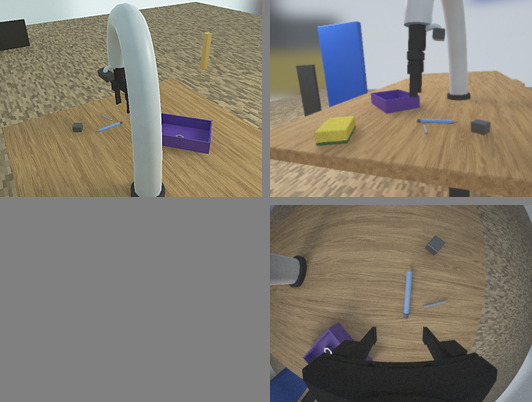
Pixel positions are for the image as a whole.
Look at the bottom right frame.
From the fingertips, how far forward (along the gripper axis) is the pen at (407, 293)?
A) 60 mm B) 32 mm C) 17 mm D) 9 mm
A

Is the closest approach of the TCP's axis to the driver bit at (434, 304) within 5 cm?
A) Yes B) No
B

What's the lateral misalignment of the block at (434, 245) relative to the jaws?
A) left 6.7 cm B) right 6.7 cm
B

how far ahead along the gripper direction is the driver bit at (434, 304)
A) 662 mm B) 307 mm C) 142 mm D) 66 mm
D

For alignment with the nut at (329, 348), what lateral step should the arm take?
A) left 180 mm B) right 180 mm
A

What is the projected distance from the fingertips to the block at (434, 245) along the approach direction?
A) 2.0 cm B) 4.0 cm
B

